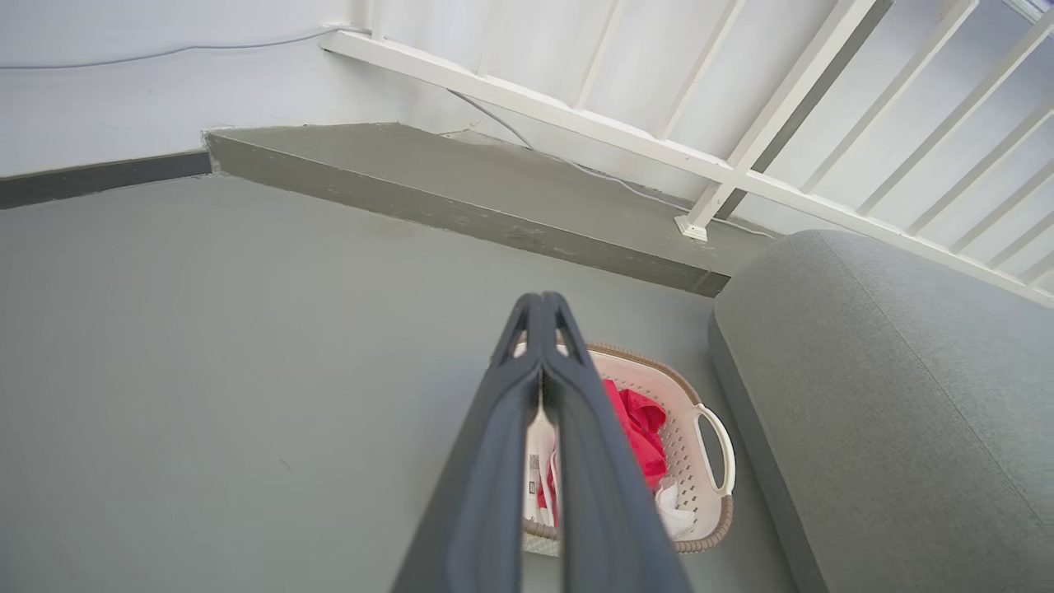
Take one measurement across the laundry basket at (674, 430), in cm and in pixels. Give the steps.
Real size: about 21.5 cm
Edge pixels: (642, 356), (721, 538)
Size in the image = sqrt((721 - 642)^2 + (538 - 356)^2) = 198 px
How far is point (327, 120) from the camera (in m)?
0.785
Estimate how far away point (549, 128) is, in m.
1.020
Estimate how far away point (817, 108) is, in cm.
96.1
